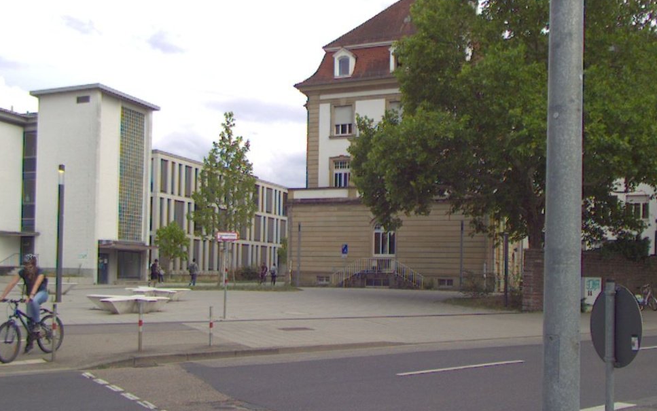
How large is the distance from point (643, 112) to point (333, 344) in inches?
648

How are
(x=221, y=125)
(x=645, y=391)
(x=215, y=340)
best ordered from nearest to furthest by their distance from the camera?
(x=645, y=391)
(x=215, y=340)
(x=221, y=125)

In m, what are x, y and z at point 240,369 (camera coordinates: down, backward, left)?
(2.33, -9.75, 1.32)

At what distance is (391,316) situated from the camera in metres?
18.9

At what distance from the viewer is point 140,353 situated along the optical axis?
11.3 metres

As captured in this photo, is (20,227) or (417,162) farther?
(20,227)

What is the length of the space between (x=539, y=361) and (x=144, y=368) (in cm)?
672

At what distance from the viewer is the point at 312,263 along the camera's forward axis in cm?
4778

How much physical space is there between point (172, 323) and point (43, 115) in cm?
3679

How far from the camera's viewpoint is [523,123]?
23340 millimetres

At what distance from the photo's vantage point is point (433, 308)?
21.7 m

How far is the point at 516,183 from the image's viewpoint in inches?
1208

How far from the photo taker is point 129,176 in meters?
48.9

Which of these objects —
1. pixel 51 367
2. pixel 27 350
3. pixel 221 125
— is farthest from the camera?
pixel 221 125

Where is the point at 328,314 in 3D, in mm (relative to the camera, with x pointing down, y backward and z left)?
(2918, -18396, 15)

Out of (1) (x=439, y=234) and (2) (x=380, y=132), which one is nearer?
(2) (x=380, y=132)

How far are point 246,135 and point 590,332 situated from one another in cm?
3285

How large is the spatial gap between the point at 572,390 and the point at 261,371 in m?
4.24

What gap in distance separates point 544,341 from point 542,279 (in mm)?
395

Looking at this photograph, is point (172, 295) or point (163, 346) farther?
point (172, 295)

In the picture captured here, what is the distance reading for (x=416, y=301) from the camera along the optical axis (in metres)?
24.0

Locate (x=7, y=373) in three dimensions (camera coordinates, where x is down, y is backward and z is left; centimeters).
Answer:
(226, -915, 452)

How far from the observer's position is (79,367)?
384 inches
